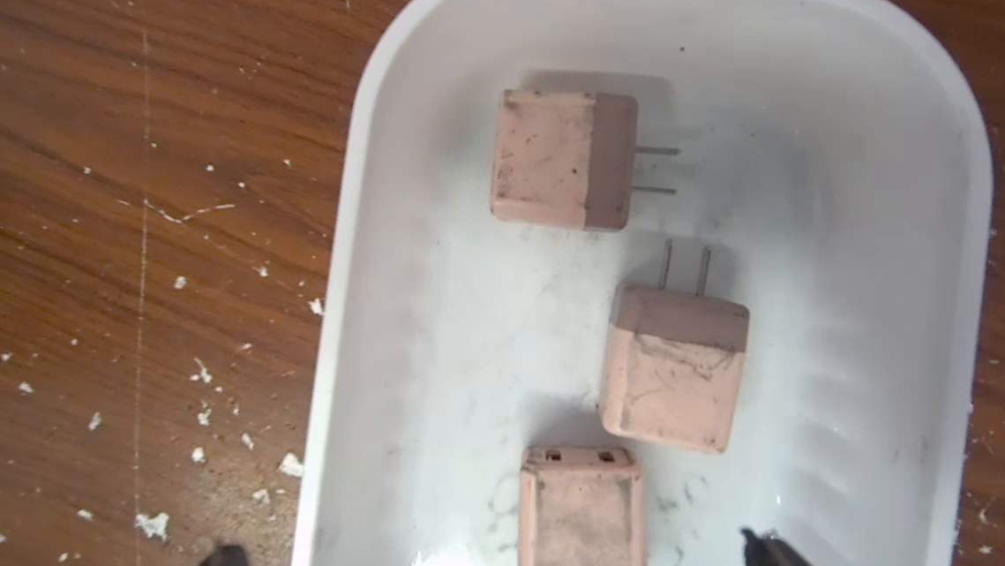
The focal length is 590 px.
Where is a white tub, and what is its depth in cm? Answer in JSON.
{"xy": [807, 97], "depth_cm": 19.7}
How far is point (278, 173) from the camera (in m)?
0.23
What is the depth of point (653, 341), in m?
0.19
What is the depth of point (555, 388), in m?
0.21
